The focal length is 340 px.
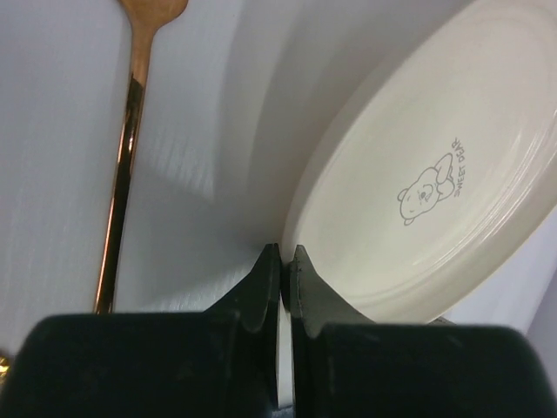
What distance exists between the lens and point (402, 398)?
2.9 cm

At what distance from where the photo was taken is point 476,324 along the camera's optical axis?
32 millimetres

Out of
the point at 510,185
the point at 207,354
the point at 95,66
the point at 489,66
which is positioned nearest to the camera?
the point at 207,354

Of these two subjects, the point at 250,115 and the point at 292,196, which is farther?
the point at 292,196

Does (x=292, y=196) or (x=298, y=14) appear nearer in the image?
(x=298, y=14)

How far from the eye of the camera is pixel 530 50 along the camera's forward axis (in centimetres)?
15.1

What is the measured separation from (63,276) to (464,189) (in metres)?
0.196

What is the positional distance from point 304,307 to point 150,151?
6.9 centimetres

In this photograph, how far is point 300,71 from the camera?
13.4 cm

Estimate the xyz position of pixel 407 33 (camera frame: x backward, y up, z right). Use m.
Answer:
(-0.161, 0.084, 0.060)

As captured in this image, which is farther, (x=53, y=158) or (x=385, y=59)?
(x=385, y=59)

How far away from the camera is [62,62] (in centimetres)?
8.7

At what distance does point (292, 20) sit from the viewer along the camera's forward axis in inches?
4.89

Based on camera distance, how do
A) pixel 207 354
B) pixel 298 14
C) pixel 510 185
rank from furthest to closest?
1. pixel 510 185
2. pixel 298 14
3. pixel 207 354

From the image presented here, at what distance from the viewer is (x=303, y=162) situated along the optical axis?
0.489 ft

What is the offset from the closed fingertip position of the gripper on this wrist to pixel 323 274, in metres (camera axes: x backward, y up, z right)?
(-0.020, -0.013, 0.019)

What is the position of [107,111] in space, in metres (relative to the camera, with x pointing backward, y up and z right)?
(-0.097, 0.028, -0.050)

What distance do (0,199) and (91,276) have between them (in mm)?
34

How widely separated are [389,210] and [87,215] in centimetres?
13.2

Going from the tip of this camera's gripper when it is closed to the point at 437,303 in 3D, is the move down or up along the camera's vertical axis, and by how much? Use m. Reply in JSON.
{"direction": "down", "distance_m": 0.044}

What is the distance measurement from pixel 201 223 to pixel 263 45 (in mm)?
68

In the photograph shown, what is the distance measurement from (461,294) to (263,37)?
0.204m

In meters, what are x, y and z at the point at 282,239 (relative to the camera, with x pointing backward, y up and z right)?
(-0.143, -0.013, 0.000)

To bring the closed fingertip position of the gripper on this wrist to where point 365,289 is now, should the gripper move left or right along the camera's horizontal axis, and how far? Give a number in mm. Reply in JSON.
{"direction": "right", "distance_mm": 47}

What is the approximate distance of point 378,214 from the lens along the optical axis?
168mm

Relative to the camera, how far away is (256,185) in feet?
0.451

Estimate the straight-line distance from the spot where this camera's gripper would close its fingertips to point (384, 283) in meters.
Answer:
0.088
